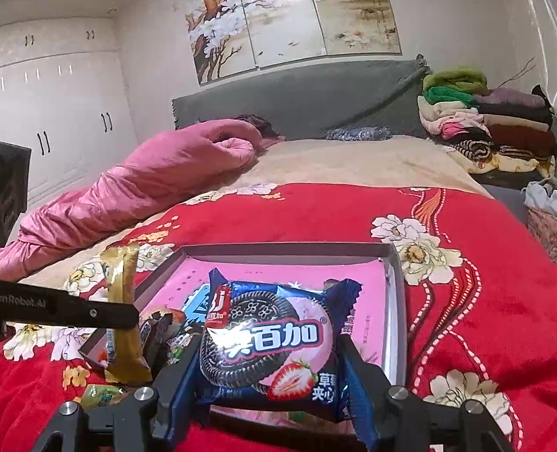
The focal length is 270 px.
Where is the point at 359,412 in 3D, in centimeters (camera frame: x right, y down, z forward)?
(2.6, 5.7, 6.7)

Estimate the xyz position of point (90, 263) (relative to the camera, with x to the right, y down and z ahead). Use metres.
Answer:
(-0.360, 0.057, 0.428)

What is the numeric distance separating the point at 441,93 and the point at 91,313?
6.051 ft

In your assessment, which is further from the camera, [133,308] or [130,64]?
[130,64]

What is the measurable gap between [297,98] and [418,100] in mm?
905

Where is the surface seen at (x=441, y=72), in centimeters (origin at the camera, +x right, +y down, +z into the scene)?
(100.1, -101.2, 127.9)

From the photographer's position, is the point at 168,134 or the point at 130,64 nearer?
the point at 168,134

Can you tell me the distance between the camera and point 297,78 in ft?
6.292

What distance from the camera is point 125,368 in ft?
0.505

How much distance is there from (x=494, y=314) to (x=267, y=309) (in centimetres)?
22.8

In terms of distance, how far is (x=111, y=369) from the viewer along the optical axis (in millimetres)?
152

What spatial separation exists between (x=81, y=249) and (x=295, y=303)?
0.821 meters

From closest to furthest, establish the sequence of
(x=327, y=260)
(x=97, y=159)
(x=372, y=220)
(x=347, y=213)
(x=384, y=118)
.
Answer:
1. (x=327, y=260)
2. (x=372, y=220)
3. (x=347, y=213)
4. (x=384, y=118)
5. (x=97, y=159)

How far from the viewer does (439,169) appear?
2.431ft

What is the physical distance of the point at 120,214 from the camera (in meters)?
0.709

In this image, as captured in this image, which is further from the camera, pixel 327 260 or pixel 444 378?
pixel 327 260

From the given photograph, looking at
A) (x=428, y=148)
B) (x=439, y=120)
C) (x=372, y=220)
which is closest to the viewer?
(x=372, y=220)

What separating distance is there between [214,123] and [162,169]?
57.2 cm

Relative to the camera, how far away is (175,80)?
2.325 metres

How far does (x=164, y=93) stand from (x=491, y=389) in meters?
3.053

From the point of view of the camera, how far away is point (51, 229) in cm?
61.2

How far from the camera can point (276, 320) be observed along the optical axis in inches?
3.57

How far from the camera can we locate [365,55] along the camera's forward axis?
70.73 inches
